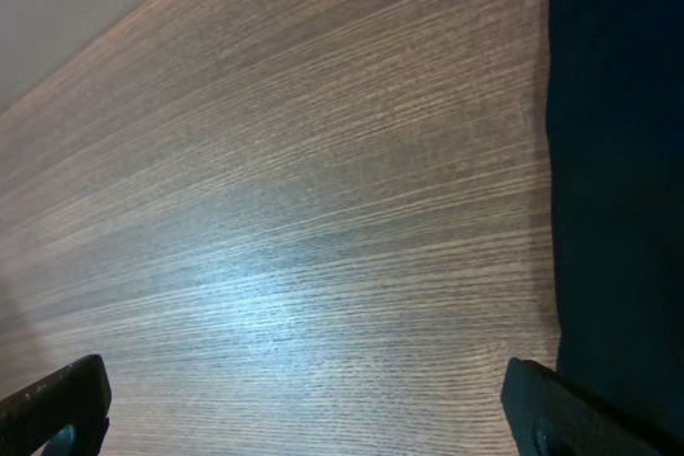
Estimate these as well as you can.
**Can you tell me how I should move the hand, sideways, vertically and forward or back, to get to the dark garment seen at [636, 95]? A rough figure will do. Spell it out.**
one hundred sixteen millimetres to the right, fifty-three millimetres up and eighty-three millimetres forward

